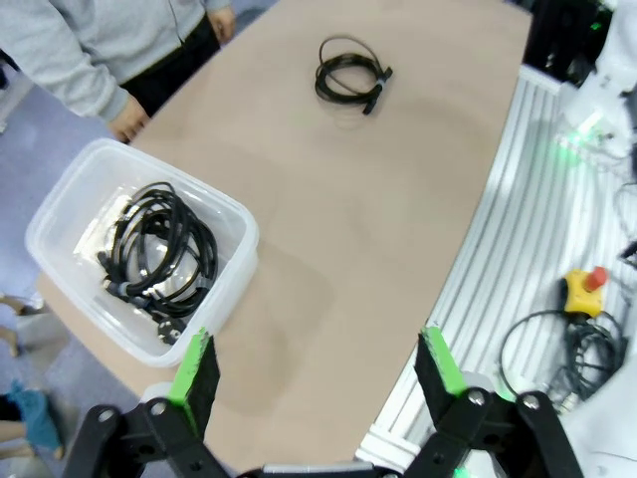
[request] Checking: how far is the surface at column 147, row 18 from my camera right now (millimeters)? Answer in a sentence.
[reply] It's roughly 587 mm from the lens.
[request] Guess how far the surface at column 122, row 26 is from the lens. [millimeters] Tell me briefly.
[reply] Somewhere near 555 mm.
[request] The surface at column 515, row 37 closer than 1000 mm to the lens?
[reply] yes
[request] the depth at the surface at column 225, row 252 (millimeters)? Tell me briefly.
[reply] 500 mm from the camera.
[request] Work out how far the surface at column 370, row 345 is from the camera's viewpoint. [millimeters] Tell me briefly.
[reply] Somewhere near 446 mm.
[request] What's the range from the camera to the surface at column 127, row 87 (millimeters)? Tell me briefly.
[reply] 695 mm, roughly.
[request] How far do you reckon the surface at column 122, row 26 is from the surface at column 225, row 252 (millimeters)? Tell me briefly.
[reply] About 521 mm, straight-line.
[request] How far away from the viewer does the surface at column 51, row 60 sit (millimeters)? Tell me briefly.
[reply] Roughly 482 mm from the viewpoint.
